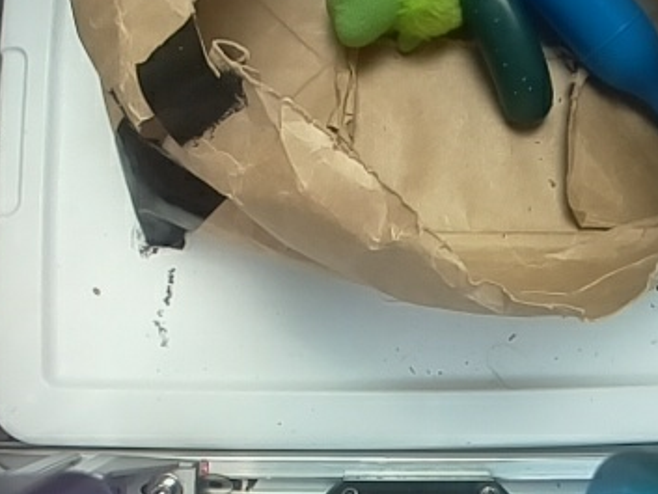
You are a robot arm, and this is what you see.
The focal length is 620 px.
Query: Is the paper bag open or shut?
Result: The paper bag is open.
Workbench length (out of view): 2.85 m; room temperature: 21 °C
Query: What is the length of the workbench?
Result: The workbench is 2.85 m long.
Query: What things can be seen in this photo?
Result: Brown paper bag, black tape, light green object, dark green object, blue object, white plastic surface, metal parts
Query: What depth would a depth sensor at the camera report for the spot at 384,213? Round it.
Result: 16 cm
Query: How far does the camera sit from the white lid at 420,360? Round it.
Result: 28 cm
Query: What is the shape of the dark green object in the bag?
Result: It is long and slightly curved, with a rounded end.
